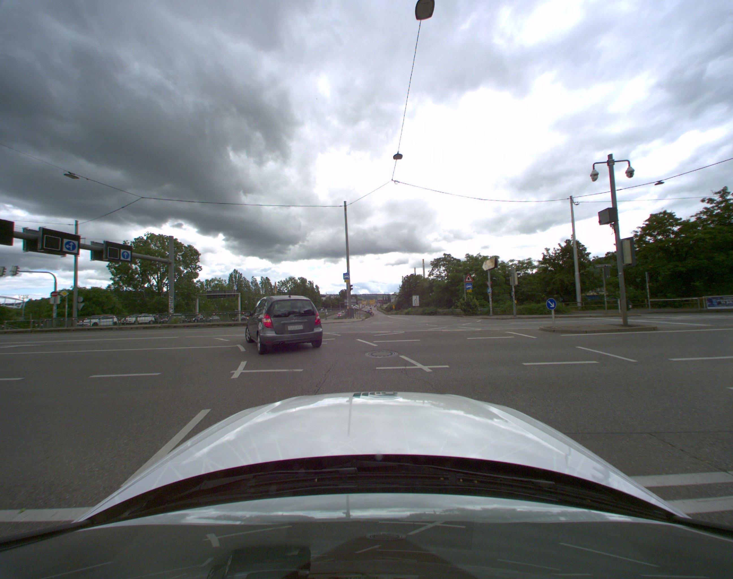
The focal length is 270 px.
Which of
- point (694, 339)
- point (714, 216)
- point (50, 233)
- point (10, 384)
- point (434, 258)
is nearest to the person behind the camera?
point (10, 384)

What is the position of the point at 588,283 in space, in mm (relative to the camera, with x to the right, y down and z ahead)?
(24815, -435, 31405)

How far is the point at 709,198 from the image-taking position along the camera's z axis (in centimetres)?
2548

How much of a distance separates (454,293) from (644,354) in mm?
35946

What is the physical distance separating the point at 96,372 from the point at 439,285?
38.6 meters

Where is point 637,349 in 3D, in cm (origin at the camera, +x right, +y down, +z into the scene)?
(618, 142, 637)

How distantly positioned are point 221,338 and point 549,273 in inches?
1323

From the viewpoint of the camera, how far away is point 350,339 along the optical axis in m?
9.27

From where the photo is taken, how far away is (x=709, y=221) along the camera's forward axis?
26208 millimetres

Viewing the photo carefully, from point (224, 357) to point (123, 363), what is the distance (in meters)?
2.47

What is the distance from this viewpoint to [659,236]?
1065 inches

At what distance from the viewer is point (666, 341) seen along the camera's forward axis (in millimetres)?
7243

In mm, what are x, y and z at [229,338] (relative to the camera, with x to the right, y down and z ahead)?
(-5698, 2020, 11022)

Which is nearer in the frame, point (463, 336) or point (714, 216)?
point (463, 336)

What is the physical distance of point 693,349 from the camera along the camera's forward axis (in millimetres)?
6197

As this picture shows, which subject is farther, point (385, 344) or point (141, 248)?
point (141, 248)

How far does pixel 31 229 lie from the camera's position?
594 inches

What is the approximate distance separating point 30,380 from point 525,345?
11.3 meters

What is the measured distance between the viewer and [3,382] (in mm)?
5550

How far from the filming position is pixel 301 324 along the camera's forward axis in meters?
7.25

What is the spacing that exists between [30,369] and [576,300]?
37248 mm

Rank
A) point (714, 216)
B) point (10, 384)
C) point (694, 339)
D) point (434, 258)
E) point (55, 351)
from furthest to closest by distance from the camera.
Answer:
point (434, 258) > point (714, 216) > point (55, 351) > point (694, 339) > point (10, 384)

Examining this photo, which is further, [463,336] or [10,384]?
[463,336]
